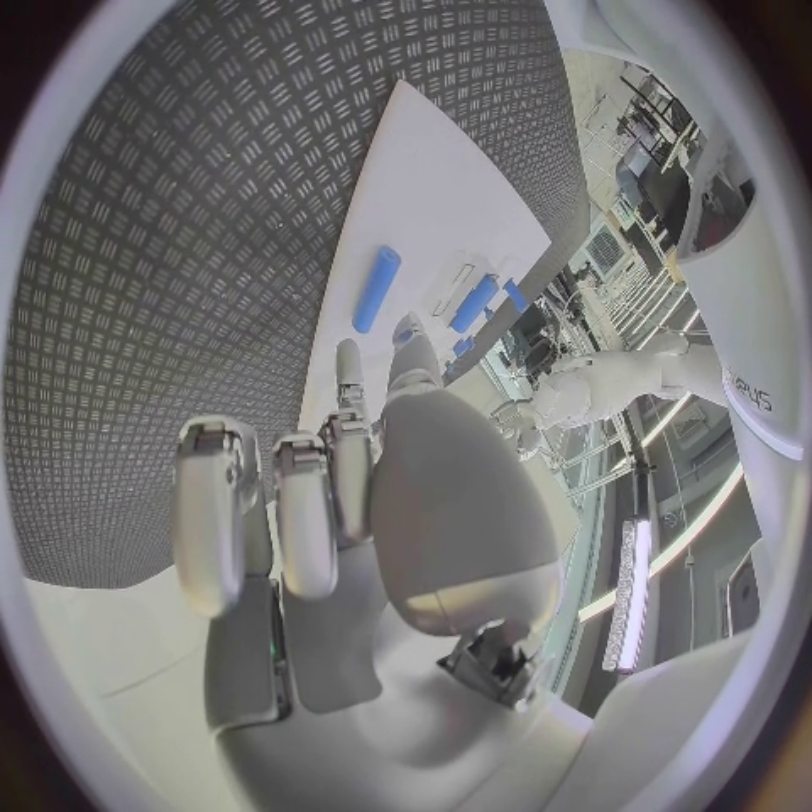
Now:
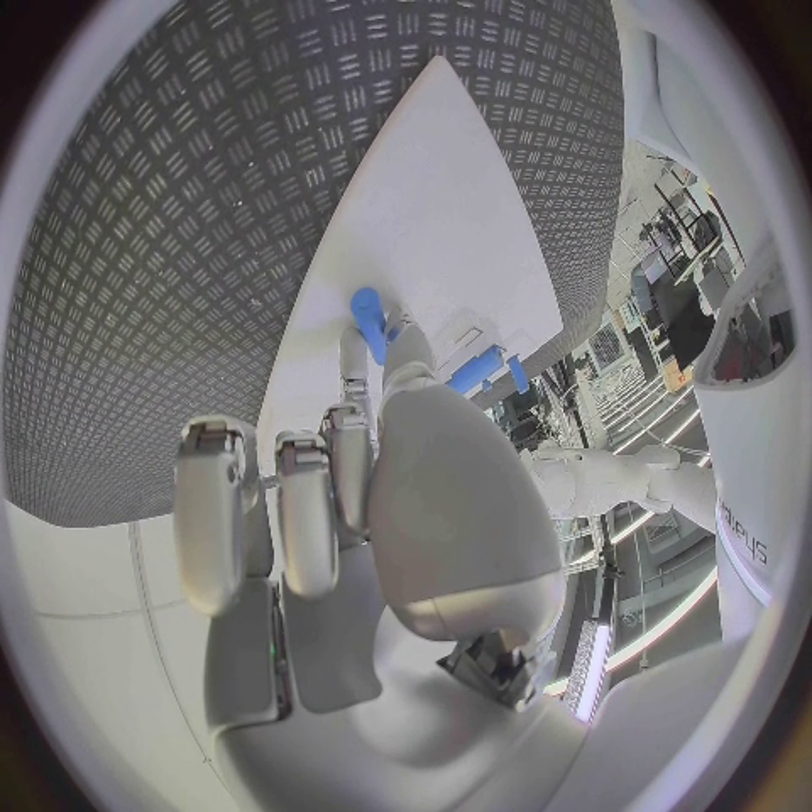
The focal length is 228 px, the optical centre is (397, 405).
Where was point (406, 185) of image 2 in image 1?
[395, 175]
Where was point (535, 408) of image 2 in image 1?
[544, 330]
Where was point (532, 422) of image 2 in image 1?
[544, 344]
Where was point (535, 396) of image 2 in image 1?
[542, 318]
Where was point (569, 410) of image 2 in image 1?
[576, 321]
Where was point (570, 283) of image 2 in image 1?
[546, 200]
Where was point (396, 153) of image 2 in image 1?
[384, 156]
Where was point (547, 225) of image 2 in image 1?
[509, 161]
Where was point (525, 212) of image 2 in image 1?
[490, 162]
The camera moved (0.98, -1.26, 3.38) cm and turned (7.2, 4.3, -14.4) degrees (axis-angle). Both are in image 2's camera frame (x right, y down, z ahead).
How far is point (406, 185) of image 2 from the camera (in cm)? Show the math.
Same point in image 1: (395, 175)
Lens distortion: small
Corrected for the turn = (395, 175) rotated by (-7.2, -4.3, 14.4) degrees = (427, 231)
Parallax in y = 231 - 185 = 46 px
Pixels from centre = 231 - 405 = -174 px
Depth = (focal length × move down - pixels from centre × move ahead) / parallax = (228 × (-1.26) - (-174) × 3.38) / 46 = (-287.28 - (-588.12)) / 46 = 300.84 / 46 = 6.5 cm
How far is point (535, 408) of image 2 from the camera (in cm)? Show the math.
Same point in image 1: (544, 330)
Lens distortion: too large to triangulate
Depth by eye ≈ 162.0 cm
